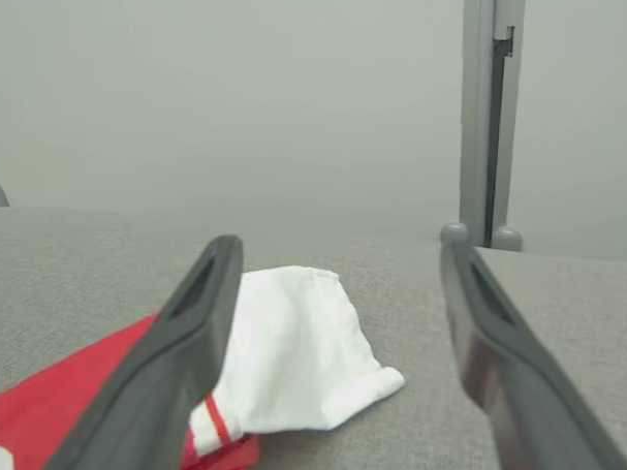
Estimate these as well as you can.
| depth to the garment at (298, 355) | 239 mm |
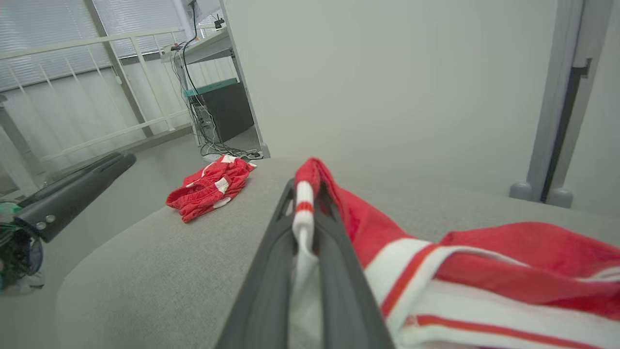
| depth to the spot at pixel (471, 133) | 537 mm |
